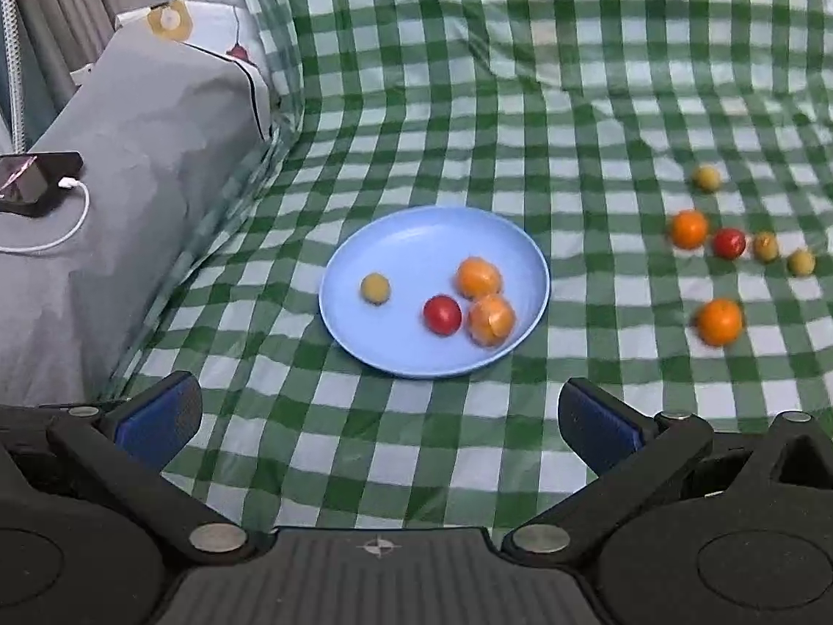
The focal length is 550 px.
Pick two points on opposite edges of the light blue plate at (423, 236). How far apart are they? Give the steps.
True size: about 19.9 cm
Edge pixels: (318, 292), (550, 292)
Apparent size = 550 - 318 = 232 px
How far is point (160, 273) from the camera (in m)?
0.517
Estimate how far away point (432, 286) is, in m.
0.488
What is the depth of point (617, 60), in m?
0.640
